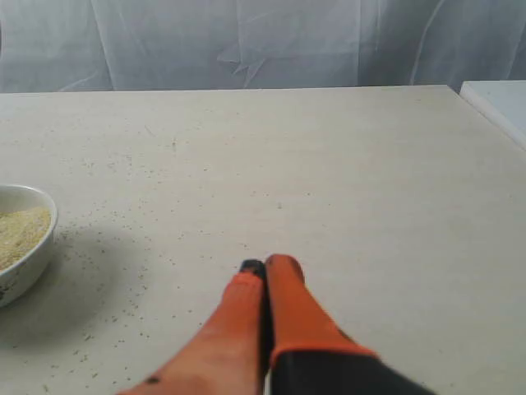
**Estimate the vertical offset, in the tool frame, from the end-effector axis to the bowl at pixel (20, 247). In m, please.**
0.087 down

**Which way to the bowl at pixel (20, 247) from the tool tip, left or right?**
left

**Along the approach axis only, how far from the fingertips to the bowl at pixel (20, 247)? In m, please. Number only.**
0.182

